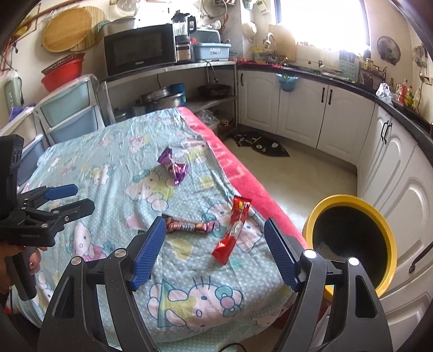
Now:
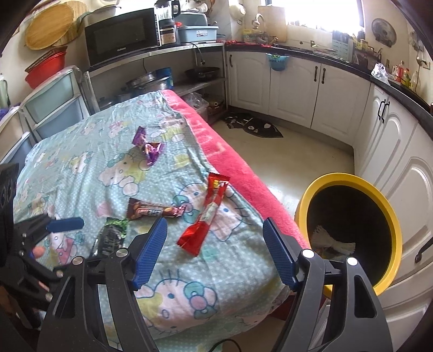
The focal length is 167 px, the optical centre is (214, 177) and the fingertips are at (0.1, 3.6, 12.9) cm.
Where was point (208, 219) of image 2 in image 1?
[235, 235]
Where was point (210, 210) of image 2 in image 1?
[237, 227]
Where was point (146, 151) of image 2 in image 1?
[174, 171]
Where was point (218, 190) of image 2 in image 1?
[242, 211]
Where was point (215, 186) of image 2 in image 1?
[240, 207]
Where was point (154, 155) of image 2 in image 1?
[181, 175]
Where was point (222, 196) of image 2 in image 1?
[246, 216]
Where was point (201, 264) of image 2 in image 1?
[229, 271]
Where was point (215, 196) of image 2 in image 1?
[241, 215]
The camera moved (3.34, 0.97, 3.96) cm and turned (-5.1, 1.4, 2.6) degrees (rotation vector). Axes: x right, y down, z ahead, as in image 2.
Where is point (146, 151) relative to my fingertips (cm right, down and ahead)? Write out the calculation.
In image 1: (174, 171)
Lens distortion: too large to triangulate
Depth by eye ~ 28.4 cm
Right of the camera ~ -12.5 cm
Down from the camera ~ -4.9 cm
From the fingertips = (right, down, depth) - fingertips = (-12.5, -4.9, 28.4) - (0.1, 3.6, 12.9) = (-12.6, -8.5, 15.5) cm
Is that point where the fingertips would close? no
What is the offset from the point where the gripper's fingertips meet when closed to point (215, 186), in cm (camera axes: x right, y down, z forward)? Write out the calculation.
In image 1: (240, 207)
Lens distortion: small
With the camera's turn undone = (240, 207) rotated by (5.1, -1.4, -2.6) degrees = (237, 191)
Disparity in x = 237 - 215 = 22 px
Pixels from centre = 237 - 214 = 23 px
Depth = (focal length * move right - pixels from centre * move ahead) / disparity = (167 * 3.34 - 23 * 3.96) / 22 = (557.78 - 91.08) / 22 = 466.7 / 22 = 21.2 cm
Right of the camera = (x - centre x) * depth / focal length = (215 - 214) * 21.2 / 167 = 0.1 cm
Down from the camera = (y - centre y) * depth / focal length = (186 - 177) * 21.2 / 167 = 1.1 cm
From the fingertips = (right, down, depth) - fingertips = (0.1, 1.1, 21.2) - (0.1, 3.6, 12.9) = (0.0, -2.5, 8.3) cm
Is that point where the fingertips would close? no
